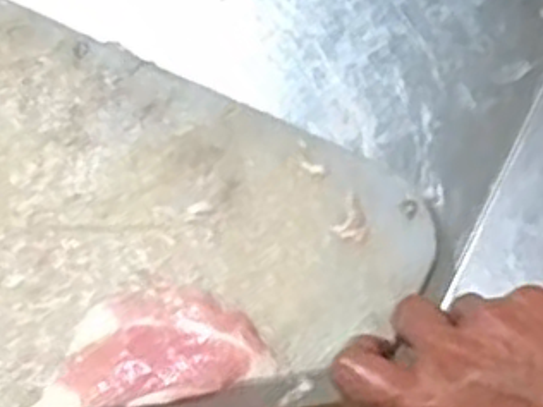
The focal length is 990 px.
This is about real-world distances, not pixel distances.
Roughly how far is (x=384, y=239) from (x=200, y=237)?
0.303ft

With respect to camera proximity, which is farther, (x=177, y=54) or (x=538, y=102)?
(x=177, y=54)

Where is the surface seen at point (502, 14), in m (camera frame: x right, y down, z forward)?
(0.133, -0.109, 0.555)

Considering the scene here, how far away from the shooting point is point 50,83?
1.802 ft

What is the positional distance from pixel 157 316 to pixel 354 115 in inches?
6.05

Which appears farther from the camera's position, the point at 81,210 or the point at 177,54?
the point at 177,54

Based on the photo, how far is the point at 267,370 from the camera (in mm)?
474

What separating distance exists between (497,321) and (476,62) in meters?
0.193

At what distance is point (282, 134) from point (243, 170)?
0.095 feet

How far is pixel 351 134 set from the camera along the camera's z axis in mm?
543

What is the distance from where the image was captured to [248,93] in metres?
0.564

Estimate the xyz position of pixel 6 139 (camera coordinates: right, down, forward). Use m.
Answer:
(-0.139, -0.034, 0.540)

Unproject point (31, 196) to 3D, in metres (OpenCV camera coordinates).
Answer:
(-0.122, -0.004, 0.527)

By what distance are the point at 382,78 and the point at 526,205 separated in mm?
112

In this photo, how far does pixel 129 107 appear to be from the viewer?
0.540 meters

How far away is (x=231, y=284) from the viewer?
496 millimetres

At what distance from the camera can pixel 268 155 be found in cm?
52.4

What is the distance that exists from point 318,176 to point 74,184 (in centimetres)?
12.6

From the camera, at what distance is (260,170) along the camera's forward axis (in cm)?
52.0

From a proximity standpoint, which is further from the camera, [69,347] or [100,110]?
[100,110]

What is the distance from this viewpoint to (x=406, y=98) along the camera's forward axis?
1.792 ft
